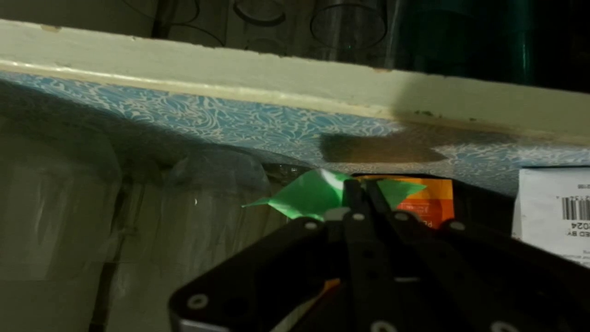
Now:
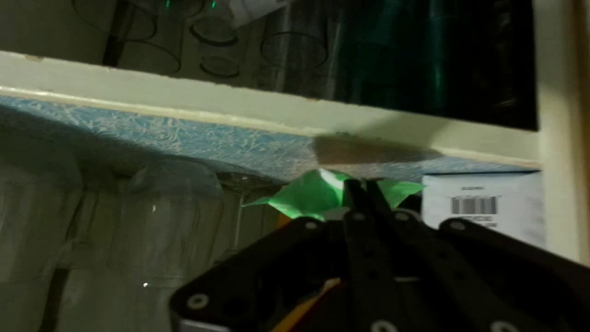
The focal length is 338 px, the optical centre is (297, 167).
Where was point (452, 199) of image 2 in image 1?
[565, 200]
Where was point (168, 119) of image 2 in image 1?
[204, 98]
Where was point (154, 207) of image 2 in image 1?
[195, 201]
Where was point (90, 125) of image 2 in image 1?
[121, 109]
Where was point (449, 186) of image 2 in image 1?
[558, 182]
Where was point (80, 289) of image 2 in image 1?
[127, 282]
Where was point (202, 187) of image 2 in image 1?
[246, 181]
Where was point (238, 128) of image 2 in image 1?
[287, 109]
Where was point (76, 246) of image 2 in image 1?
[122, 238]
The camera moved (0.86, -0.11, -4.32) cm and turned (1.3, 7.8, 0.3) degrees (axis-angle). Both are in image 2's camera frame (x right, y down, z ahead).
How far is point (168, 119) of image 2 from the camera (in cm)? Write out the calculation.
Same point in image 1: (204, 98)
Lens distortion: small
With the camera's turn undone = (204, 98) rotated by (-1.3, -7.8, -0.3) degrees = (152, 103)
Disparity in x = 152 - 168 = -16 px
Pixels from centre = 152 - 297 = -145 px
Depth = (focal length · move right - pixels from centre · move ahead) / disparity = (338 · 0.86 - (-145) · (-4.32)) / (-16) = (290.68 - 626.4) / (-16) = -335.72 / (-16) = 21.0 cm
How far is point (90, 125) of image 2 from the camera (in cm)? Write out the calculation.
Same point in image 1: (121, 109)
Lens distortion: small
With the camera's turn undone = (121, 109) rotated by (-1.3, -7.8, -0.3) degrees = (58, 113)
Disparity in x = 58 - 90 = -32 px
Pixels from centre = 58 - 297 = -239 px
Depth = (focal length · move right - pixels from centre · move ahead) / disparity = (338 · 0.86 - (-239) · (-4.32)) / (-32) = (290.68 - 1032.48) / (-32) = -741.8 / (-32) = 23.2 cm
